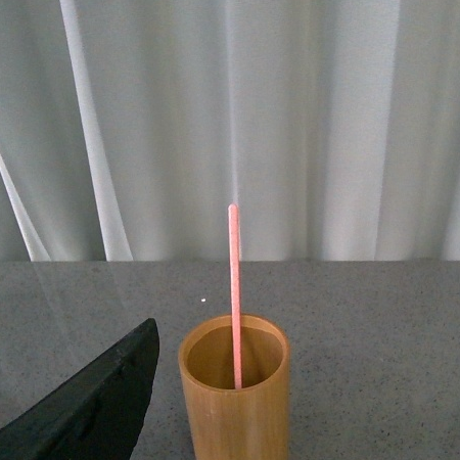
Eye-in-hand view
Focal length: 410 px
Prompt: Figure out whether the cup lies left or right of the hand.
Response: left

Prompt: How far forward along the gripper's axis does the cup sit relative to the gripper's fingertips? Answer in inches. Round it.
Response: about 4 inches

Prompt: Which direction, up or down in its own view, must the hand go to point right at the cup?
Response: down

